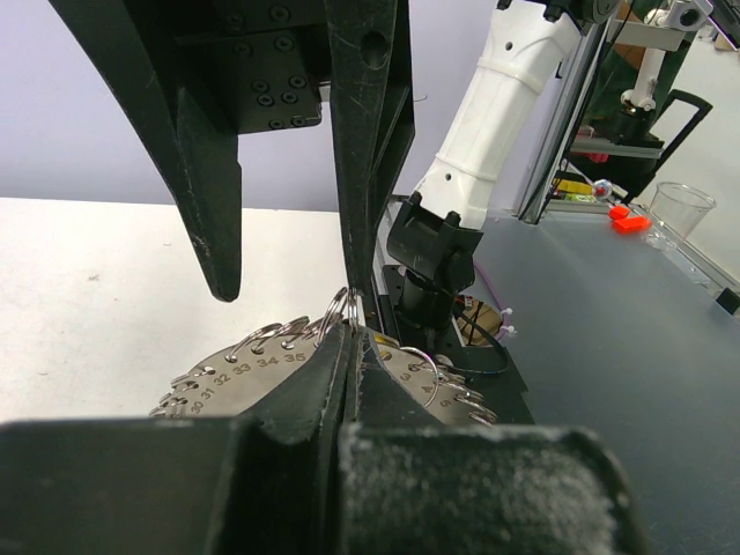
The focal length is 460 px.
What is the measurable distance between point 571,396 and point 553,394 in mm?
21

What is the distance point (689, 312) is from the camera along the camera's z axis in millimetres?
631

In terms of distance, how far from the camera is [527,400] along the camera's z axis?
1.535 feet

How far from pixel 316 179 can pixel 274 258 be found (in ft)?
0.634

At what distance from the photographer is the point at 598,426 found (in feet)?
1.484

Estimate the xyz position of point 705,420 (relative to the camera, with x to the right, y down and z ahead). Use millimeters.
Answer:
(359, 146, 476)

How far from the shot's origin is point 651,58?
45.69 inches

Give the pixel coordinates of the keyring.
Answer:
(249, 372)

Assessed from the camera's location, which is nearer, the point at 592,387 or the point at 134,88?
the point at 134,88

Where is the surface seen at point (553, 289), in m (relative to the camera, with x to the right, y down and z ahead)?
(0.259, 0.010, 0.633)

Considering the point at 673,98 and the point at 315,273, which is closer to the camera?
the point at 315,273

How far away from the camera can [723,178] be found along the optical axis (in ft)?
6.314

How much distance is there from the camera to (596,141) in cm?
124.0

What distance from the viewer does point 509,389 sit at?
473 millimetres

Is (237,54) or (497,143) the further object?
(497,143)

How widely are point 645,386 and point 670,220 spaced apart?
37.1cm

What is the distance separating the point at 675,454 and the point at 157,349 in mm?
522

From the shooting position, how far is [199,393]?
17.6 centimetres
